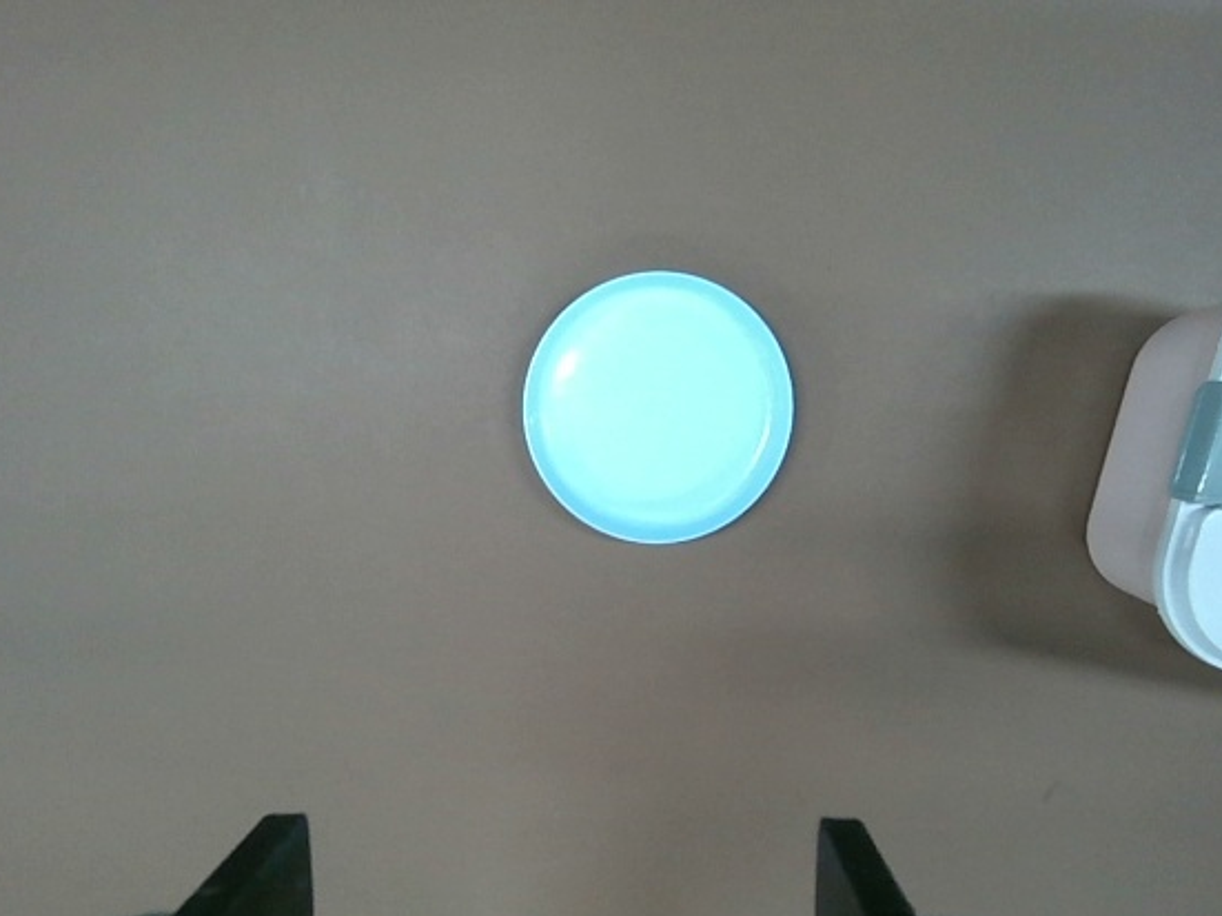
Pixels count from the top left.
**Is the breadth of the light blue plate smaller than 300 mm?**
yes

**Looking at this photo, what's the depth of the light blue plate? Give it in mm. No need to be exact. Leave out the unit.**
607

